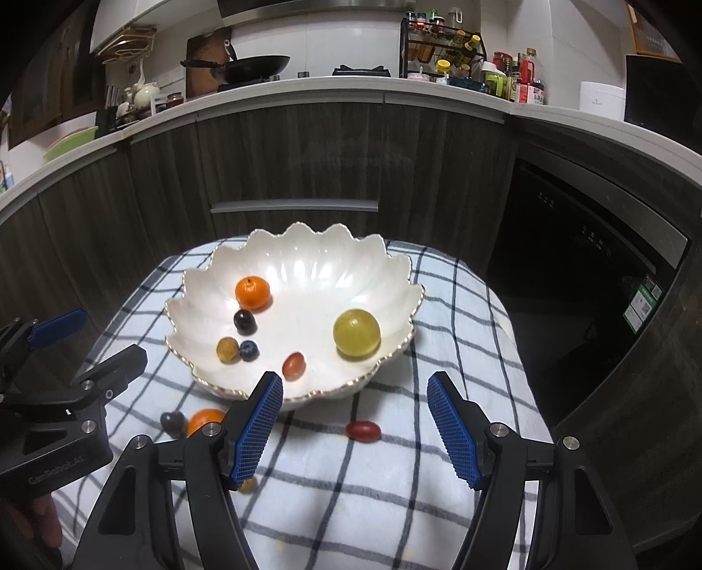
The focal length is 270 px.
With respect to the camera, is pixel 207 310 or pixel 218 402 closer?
pixel 218 402

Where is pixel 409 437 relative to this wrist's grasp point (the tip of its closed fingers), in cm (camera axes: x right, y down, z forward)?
(4.7, 8.3, 8.5)

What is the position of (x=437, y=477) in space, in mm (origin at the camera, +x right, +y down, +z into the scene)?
(68, 145, 183)

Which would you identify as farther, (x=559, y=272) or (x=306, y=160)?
(x=306, y=160)

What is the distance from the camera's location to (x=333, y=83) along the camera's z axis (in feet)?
1.770

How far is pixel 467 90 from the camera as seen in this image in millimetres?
512

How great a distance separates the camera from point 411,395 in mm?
249

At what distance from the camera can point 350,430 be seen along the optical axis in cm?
21.5

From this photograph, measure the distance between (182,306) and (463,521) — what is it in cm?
35.0

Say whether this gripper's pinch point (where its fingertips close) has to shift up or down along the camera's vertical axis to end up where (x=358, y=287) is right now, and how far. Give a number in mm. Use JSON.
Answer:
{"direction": "up", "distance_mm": 56}

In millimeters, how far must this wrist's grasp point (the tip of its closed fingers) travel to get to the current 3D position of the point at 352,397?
134

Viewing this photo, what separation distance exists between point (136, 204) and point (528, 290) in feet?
4.621

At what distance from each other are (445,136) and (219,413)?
31.76 inches

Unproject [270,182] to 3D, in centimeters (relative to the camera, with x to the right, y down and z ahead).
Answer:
(-26.5, -37.8, 76.2)

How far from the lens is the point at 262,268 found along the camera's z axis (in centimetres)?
37.2

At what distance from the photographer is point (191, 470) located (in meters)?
0.053

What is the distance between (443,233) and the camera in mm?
839

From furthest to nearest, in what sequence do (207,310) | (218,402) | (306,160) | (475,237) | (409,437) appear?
(475,237)
(306,160)
(207,310)
(218,402)
(409,437)

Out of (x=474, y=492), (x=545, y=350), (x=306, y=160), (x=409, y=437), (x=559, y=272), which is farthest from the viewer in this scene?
(x=306, y=160)

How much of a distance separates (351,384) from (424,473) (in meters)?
0.103

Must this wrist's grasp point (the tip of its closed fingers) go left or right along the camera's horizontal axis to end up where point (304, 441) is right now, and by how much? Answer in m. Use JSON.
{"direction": "left", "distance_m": 0.046}

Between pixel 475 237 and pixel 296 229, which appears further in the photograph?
pixel 475 237

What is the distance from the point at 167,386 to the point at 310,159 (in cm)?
70.3

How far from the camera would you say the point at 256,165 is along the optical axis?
723 mm

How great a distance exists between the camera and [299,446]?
21.0 centimetres

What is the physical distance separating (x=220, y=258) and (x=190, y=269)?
5.0 centimetres

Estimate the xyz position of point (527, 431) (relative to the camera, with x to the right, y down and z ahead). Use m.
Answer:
(0.168, 0.126, 0.202)
